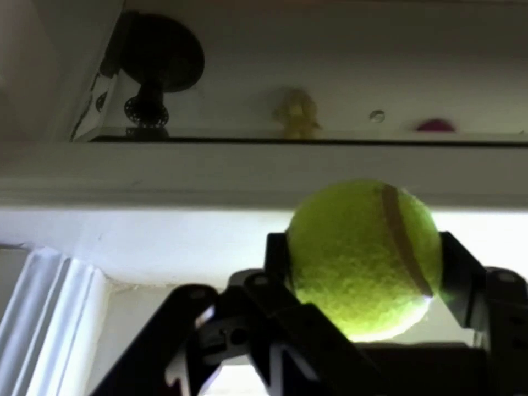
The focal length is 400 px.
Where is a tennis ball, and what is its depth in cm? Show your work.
Location: (356, 286)
Edges: (289, 263), (441, 258)
Size in the image = √((441 - 289)² + (263 - 258)²) = 152 px
Actual size ≈ 5.3 cm
Distance = focal length × actual size / size in the image = 400 × 5.3 / 152 = 13.9 cm
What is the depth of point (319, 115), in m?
0.524
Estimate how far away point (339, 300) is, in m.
0.134
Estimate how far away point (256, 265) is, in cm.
22.7
